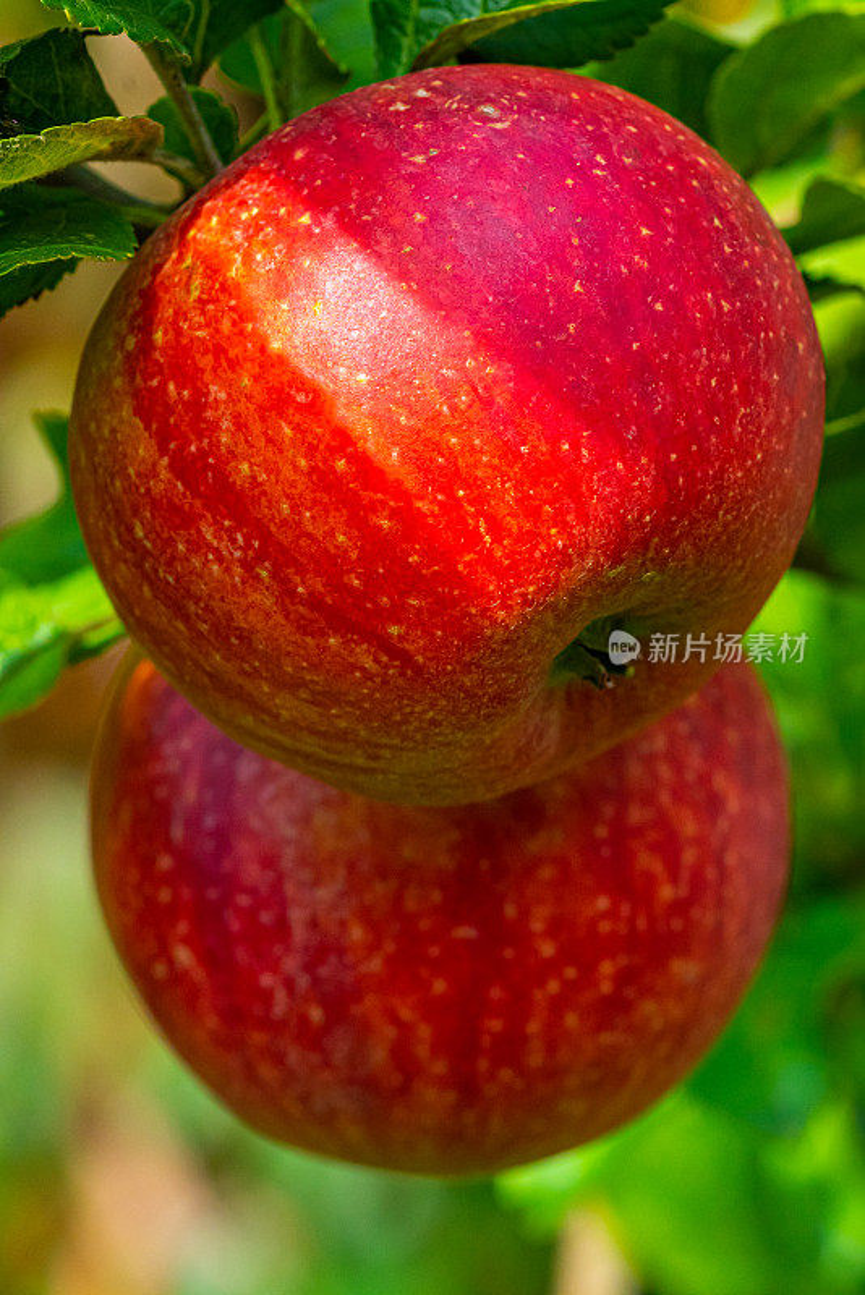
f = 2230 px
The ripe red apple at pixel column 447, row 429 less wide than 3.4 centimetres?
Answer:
no
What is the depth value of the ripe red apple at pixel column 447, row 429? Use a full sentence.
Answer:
Judging by eye, the ripe red apple at pixel column 447, row 429 is 22.0 centimetres from the camera.
